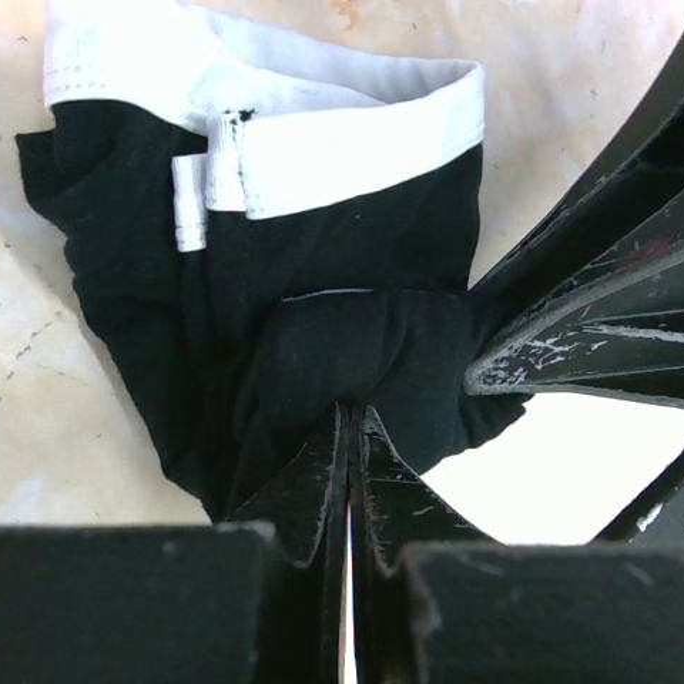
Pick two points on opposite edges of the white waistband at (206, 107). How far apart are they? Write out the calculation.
True size ≈ 8.4 cm
Endpoints: (44, 74), (453, 158)
Size in the image = √((453 − 44)² + (158 − 74)²) = 418 px
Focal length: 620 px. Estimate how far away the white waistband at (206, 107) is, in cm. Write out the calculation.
Depth = focal length × true size ÷ size in the image = 620 × 8.4 ÷ 418 = 12.5 cm
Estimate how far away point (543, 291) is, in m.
0.17
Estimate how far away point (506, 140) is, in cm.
20.4
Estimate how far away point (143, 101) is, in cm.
12.0
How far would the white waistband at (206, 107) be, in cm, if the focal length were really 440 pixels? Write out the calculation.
Depth = focal length × true size ÷ size in the image = 440 × 8.4 ÷ 418 = 8.8 cm
